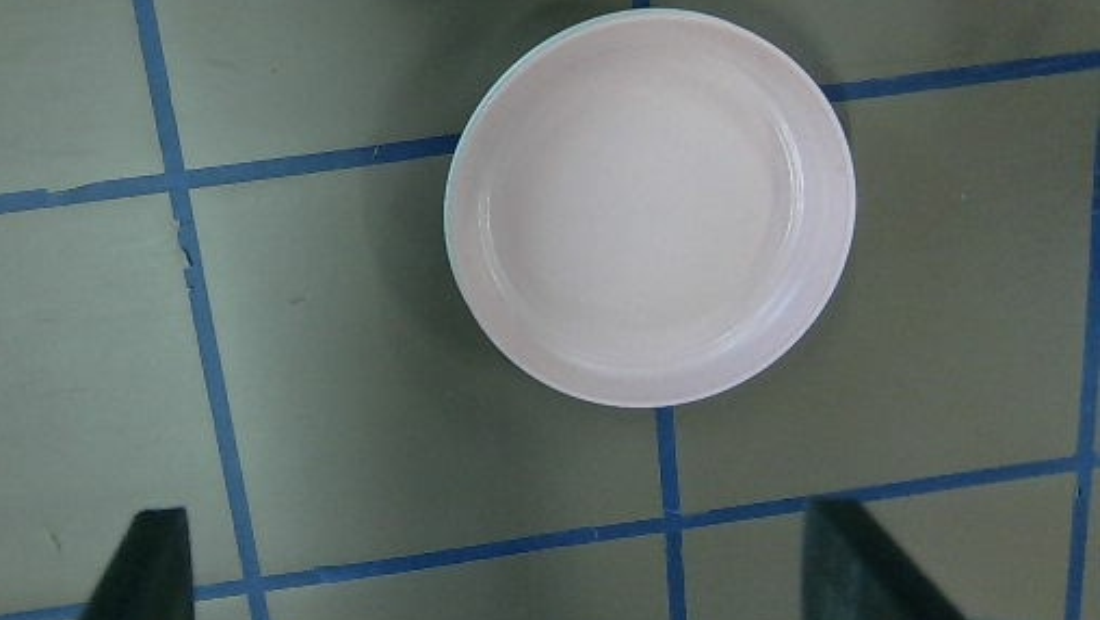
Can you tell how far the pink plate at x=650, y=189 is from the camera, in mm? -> 514 millimetres
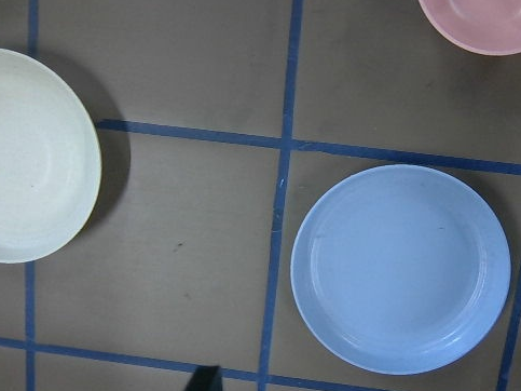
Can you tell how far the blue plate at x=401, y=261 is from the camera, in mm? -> 479 millimetres
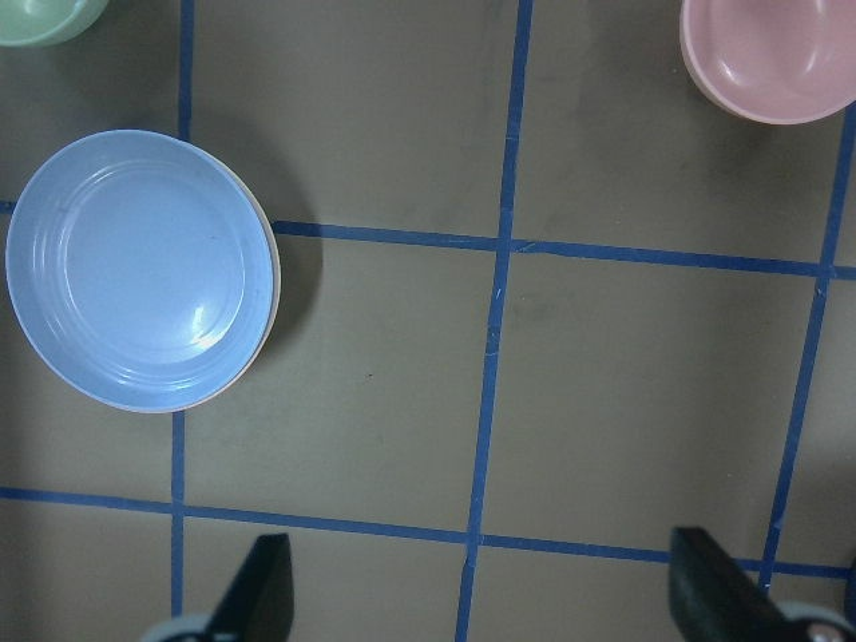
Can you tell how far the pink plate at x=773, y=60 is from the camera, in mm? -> 427 millimetres
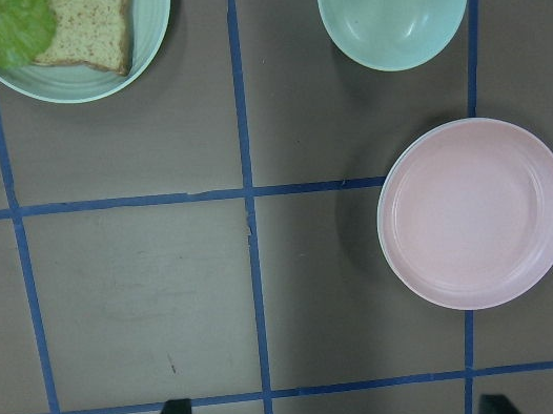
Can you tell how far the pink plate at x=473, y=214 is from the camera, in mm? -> 531 millimetres
